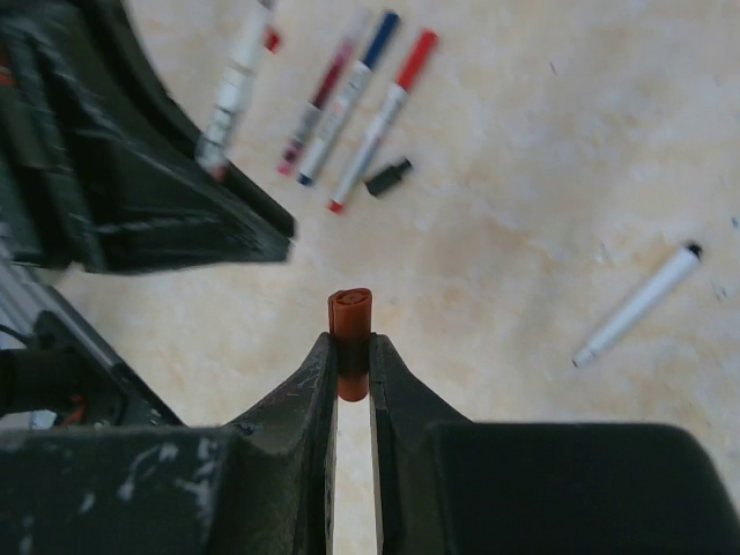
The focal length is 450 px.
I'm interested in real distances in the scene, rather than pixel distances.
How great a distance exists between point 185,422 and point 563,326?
0.321 meters

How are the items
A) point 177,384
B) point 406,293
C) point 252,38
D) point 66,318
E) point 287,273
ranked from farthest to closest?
point 66,318 > point 177,384 > point 287,273 > point 406,293 > point 252,38

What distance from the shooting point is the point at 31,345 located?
514mm

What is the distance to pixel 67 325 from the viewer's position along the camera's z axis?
0.501 m

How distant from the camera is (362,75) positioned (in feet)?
1.099

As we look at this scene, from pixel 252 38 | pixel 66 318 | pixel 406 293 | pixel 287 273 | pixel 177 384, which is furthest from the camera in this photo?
pixel 66 318

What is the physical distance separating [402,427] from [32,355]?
0.500 metres

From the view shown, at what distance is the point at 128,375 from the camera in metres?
0.444

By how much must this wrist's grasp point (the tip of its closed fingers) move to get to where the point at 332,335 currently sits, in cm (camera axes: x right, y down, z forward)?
(-0.8, -0.4, -1.1)

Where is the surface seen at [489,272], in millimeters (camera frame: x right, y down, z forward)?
(74, -6, 278)

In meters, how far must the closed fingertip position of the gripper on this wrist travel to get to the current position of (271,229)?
0.078

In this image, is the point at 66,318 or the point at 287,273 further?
the point at 66,318

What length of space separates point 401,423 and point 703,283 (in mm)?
219

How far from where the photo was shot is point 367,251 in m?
0.324

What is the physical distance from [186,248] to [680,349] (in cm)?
24.3

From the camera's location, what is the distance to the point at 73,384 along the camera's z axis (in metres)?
0.457

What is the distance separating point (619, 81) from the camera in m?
0.254

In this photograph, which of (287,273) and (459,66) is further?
(287,273)

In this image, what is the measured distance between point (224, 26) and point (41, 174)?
34.2 cm

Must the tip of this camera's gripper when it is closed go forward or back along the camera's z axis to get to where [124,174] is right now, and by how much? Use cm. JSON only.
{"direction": "forward", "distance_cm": 2.5}

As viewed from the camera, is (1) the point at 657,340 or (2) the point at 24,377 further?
(2) the point at 24,377

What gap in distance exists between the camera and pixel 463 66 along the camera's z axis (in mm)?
304

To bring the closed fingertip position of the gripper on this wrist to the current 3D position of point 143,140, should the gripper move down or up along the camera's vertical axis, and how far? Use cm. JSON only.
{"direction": "up", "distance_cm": 7.2}

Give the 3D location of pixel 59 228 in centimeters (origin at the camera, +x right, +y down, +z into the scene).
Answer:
(-12.2, -2.1, 17.6)

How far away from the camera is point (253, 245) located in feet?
0.657

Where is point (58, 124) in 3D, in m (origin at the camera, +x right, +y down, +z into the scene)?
(-0.105, -0.053, 0.151)

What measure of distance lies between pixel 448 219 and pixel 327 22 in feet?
0.672
